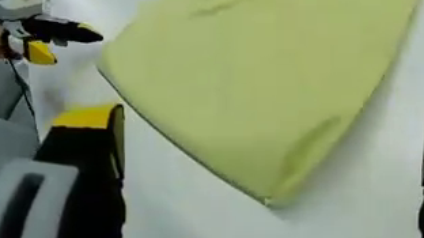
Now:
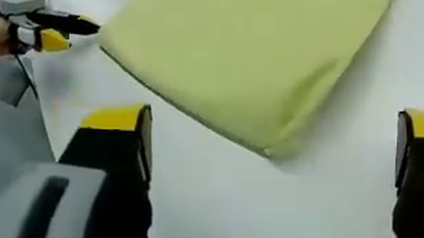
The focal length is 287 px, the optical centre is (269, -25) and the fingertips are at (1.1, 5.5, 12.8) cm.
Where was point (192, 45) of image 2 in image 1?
[191, 79]
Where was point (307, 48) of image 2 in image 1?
[312, 95]
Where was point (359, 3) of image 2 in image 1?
[367, 48]
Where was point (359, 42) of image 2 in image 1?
[366, 92]
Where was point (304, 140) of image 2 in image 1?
[307, 192]
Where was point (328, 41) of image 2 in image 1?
[333, 90]
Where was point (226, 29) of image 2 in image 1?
[227, 65]
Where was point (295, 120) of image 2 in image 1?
[298, 174]
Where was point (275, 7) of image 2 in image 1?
[279, 46]
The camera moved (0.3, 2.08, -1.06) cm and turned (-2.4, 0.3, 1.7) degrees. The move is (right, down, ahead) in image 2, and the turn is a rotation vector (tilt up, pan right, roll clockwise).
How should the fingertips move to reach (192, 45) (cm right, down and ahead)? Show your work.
Match in image 1: (191, 79)
Lens distortion: too large to triangulate
Depth ≈ 25.1 cm
Right of the camera ≈ -7.0 cm
Down from the camera ≈ 6.4 cm
From the fingertips = (right, down, depth) − fingertips = (-7.0, 6.4, 25.1) − (1.1, 5.5, 12.8) = (-8.1, 0.9, 12.3) cm
Between the fingers? no
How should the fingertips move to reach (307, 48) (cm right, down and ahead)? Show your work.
Match in image 1: (312, 95)
Lens distortion: too large to triangulate
Depth ≈ 18.8 cm
Right of the camera ≈ 2.6 cm
Down from the camera ≈ 4.9 cm
From the fingertips = (right, down, depth) − fingertips = (2.6, 4.9, 18.8) − (1.1, 5.5, 12.8) = (1.5, -0.6, 6.0) cm
Between the fingers? no
